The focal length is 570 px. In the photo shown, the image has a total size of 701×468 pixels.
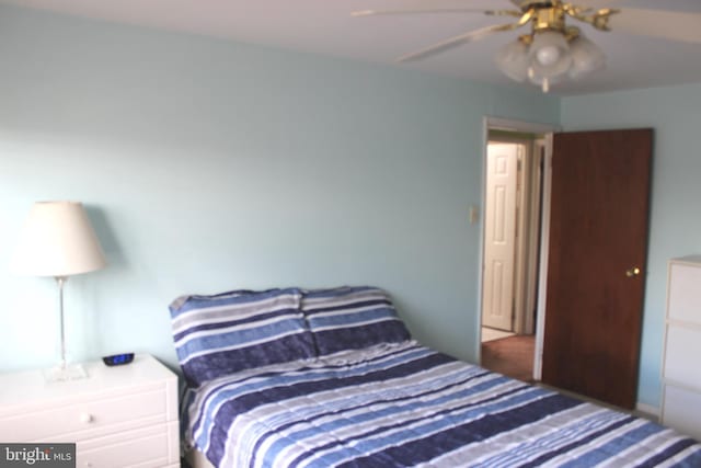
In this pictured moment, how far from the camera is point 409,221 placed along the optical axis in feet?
12.0

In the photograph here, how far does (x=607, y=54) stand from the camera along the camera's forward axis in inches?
117

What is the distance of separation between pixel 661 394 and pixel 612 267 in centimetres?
87

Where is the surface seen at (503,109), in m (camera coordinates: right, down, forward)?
(1.08, -0.88, 4.05)

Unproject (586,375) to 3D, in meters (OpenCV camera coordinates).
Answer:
(1.72, 1.03, 4.16)

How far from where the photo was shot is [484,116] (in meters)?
3.95

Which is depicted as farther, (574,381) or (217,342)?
(574,381)

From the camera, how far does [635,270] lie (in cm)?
388

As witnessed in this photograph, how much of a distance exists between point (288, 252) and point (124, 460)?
129 centimetres

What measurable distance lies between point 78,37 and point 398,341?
7.19ft

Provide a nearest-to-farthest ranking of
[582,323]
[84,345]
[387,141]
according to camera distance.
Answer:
[84,345], [387,141], [582,323]

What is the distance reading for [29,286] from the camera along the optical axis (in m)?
2.43

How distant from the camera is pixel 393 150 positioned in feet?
11.6

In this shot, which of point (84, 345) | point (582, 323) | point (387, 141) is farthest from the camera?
point (582, 323)

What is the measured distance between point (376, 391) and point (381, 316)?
828mm

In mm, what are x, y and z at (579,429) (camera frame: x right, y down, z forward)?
(856, 728, 2131)

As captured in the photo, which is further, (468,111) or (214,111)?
(468,111)

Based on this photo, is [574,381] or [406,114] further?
[574,381]

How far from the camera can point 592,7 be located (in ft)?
4.79

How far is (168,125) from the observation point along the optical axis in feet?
8.89

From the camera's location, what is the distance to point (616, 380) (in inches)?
158

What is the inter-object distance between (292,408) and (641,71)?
278cm

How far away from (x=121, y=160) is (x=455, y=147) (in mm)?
2152
